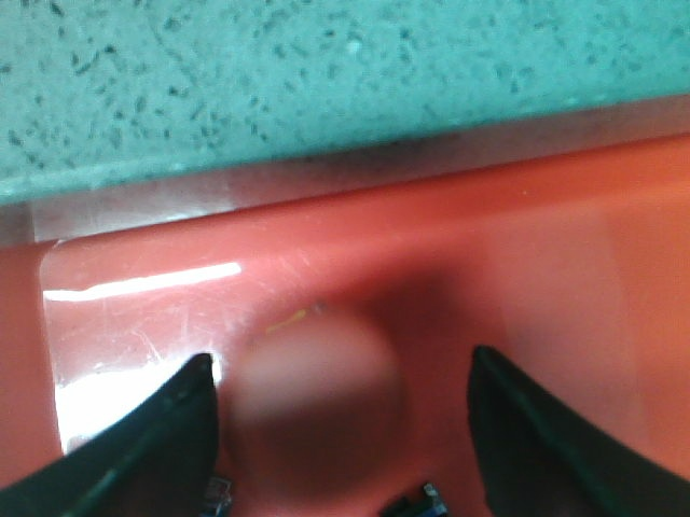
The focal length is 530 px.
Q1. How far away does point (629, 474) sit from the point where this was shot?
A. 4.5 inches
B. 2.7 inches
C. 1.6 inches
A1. B

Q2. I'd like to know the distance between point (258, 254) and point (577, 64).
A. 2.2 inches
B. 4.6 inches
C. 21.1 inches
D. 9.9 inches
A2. B

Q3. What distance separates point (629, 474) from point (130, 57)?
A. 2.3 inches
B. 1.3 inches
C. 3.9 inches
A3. C

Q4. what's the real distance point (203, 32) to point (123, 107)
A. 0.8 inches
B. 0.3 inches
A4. A

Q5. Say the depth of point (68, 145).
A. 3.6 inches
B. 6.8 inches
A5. A

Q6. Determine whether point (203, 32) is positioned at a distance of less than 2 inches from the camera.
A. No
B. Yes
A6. A

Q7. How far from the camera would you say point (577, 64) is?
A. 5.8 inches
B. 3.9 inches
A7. B

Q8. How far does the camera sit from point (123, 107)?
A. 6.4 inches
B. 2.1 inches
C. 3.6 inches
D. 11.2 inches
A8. C

